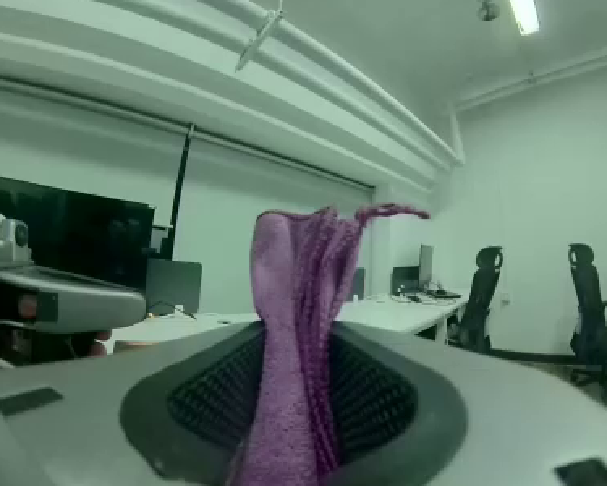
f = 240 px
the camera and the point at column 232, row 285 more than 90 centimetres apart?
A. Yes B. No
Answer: A. Yes
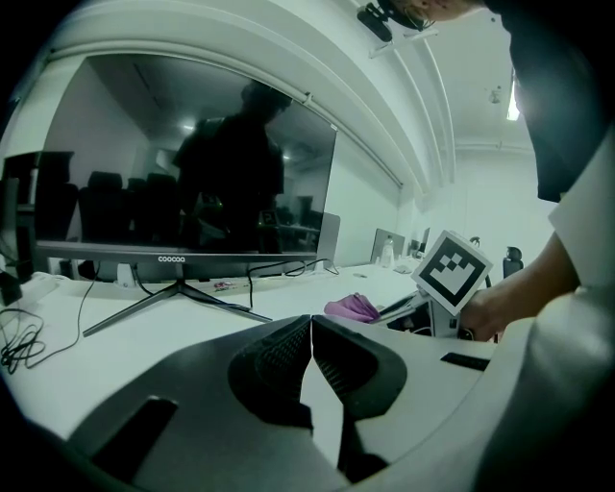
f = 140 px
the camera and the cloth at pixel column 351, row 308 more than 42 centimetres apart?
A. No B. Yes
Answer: A. No
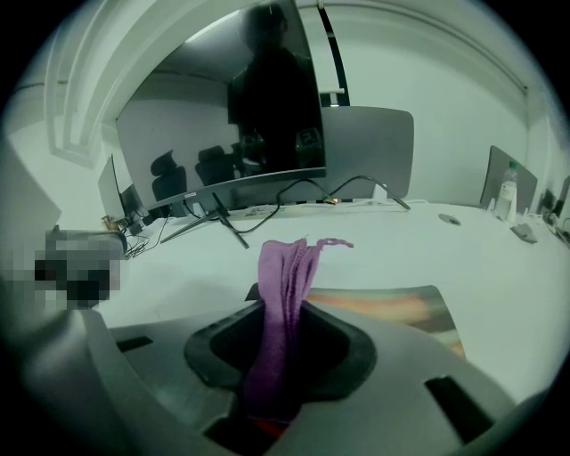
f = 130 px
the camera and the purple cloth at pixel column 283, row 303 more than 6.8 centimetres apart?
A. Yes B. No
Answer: A. Yes
